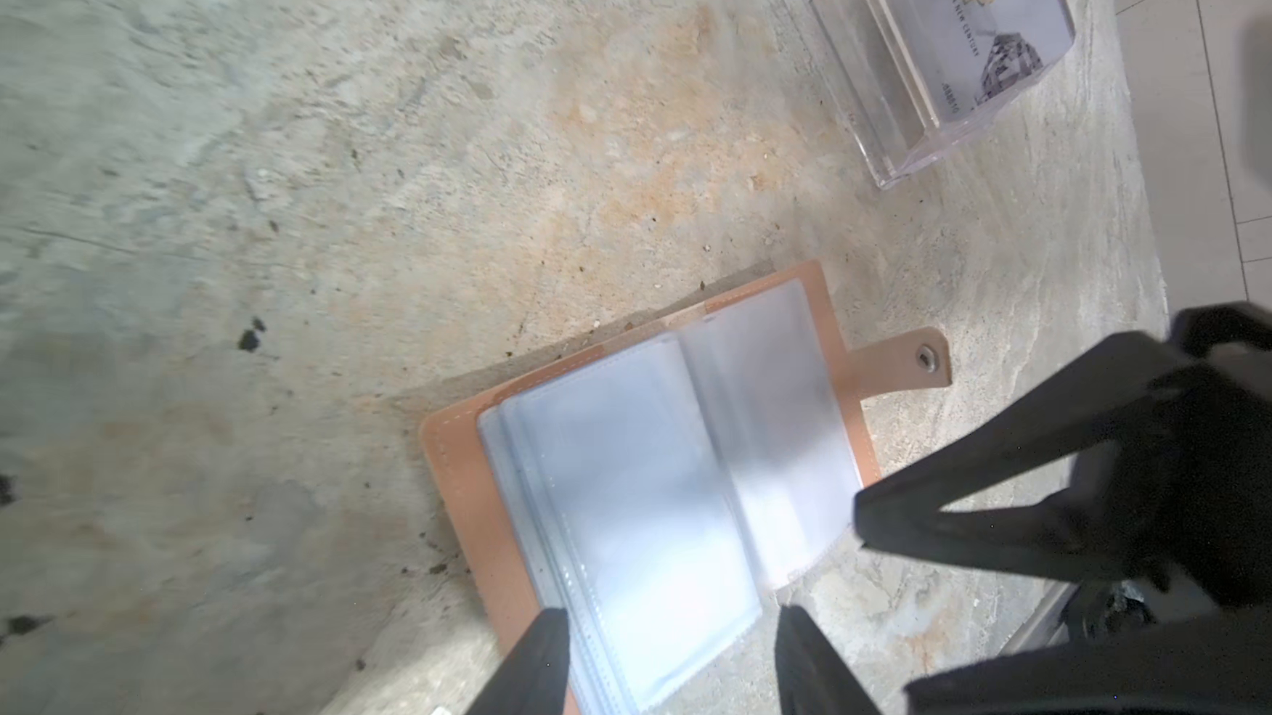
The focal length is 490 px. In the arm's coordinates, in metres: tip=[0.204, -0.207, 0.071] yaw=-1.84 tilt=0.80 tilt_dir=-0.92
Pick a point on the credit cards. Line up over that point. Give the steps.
Credit cards: at (973, 2)
Spot straight below the gripper: (571, 570)
Error right in the image ≈ 0.173 m
Error up in the image ≈ 0.217 m
Image right, in the arm's axes = (cos(yaw), sin(yaw)) = (cos(-1.84), sin(-1.84)) = (-0.266, -0.964)
Image up, in the arm's axes = (-sin(yaw), cos(yaw)) = (0.964, -0.266)
Move = error right × image right + error up × image up = 0.173 × (-0.266, -0.964) + 0.217 × (0.964, -0.266) = (0.163, -0.224) m
Target = tip + move = (0.204, -0.207) + (0.163, -0.224) = (0.367, -0.431) m
Length of the move = √(0.163² + (-0.224)²) = 0.277 m
Lined up before moving (within 0.02 m)? 0.277 ≥ 0.02, so no
